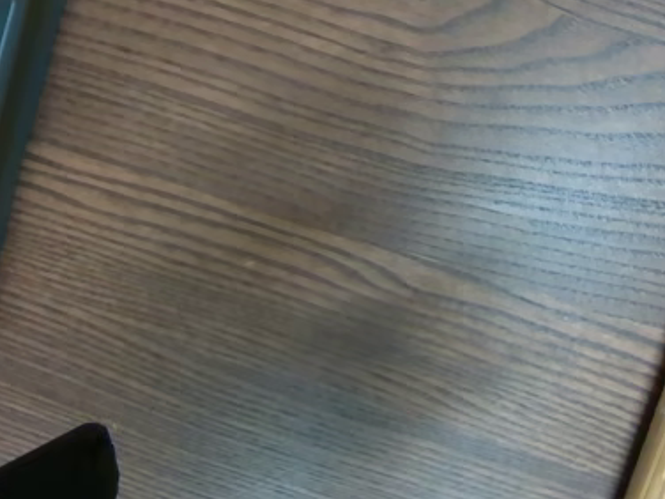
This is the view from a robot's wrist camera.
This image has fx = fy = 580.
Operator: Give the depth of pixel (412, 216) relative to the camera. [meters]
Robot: 0.257 m.
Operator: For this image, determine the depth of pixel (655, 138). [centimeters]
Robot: 23.8 cm.
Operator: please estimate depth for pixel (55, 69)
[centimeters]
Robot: 27.8 cm.
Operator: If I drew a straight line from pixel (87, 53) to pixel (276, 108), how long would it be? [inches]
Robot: 3.5 in.
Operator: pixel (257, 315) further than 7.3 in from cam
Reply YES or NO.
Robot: YES.
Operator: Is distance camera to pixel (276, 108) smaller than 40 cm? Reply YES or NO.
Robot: YES.
